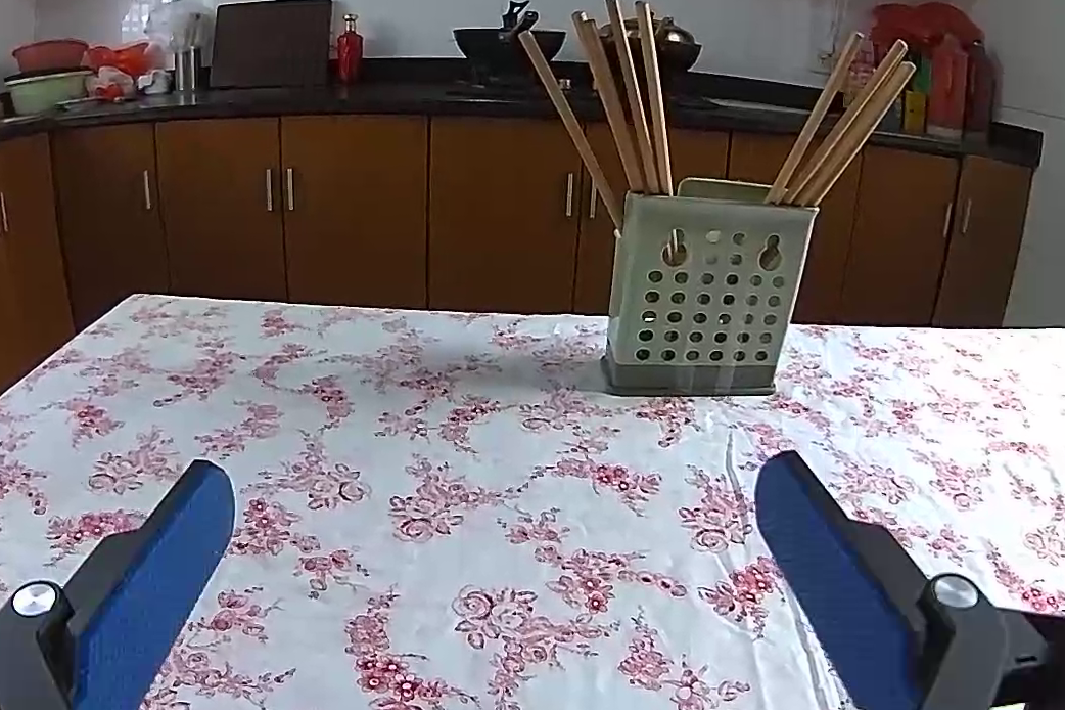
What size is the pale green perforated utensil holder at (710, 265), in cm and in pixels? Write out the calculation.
Actual size: about 15.4 cm
Edges: (696, 394), (722, 180)
Size in pixels = sqrt((722 - 696)^2 + (394 - 180)^2) = 216 px
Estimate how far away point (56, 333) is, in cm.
154.6
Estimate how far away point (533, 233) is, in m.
1.55
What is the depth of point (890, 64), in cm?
31.1
